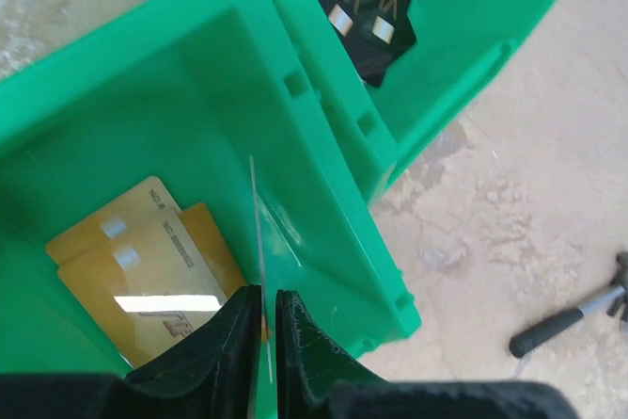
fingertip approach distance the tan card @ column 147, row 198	1.7 in.
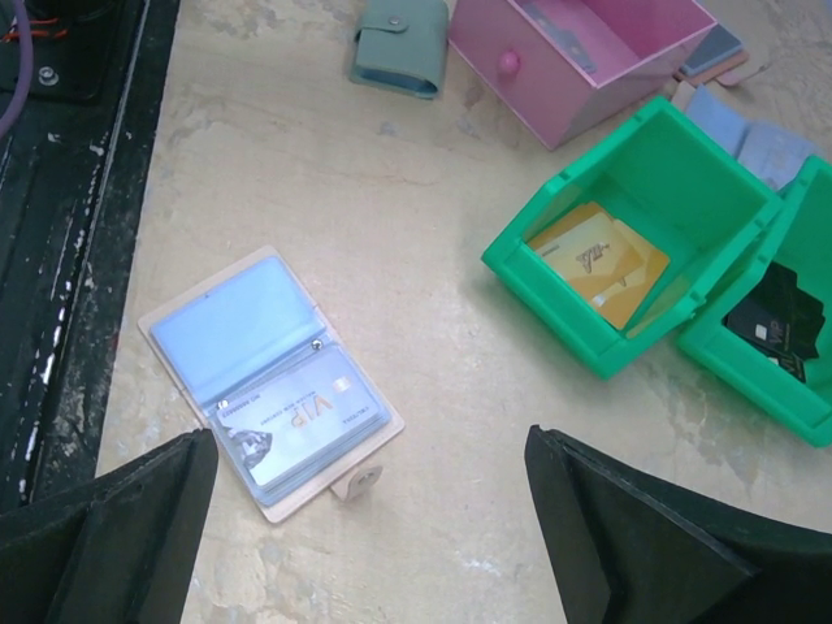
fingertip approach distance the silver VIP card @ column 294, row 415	5.3 in.
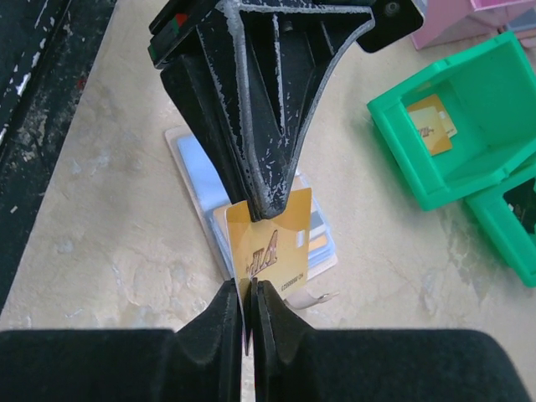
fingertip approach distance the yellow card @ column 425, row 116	11.2 in.
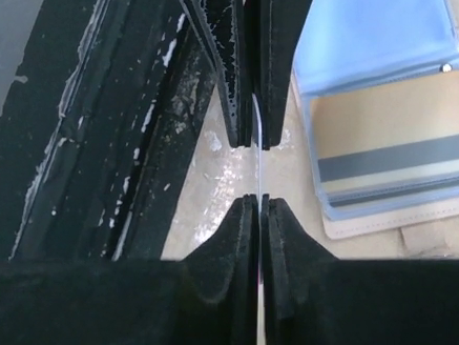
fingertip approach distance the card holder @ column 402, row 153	3.1 in.
